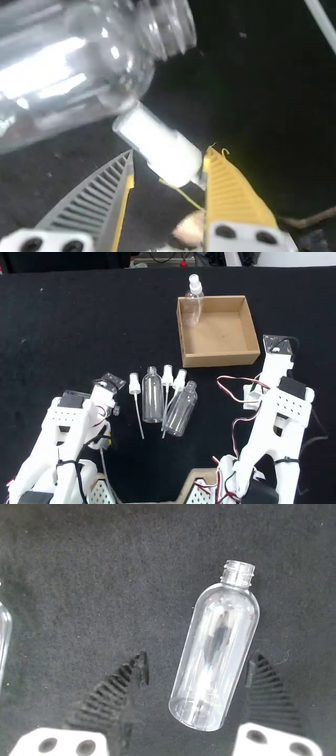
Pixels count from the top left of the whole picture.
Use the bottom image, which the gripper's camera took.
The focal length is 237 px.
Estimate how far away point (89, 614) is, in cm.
17.1
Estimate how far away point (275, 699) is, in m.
0.09
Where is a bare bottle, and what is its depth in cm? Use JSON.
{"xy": [218, 646], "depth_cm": 14.6}
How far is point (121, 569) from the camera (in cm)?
16.4
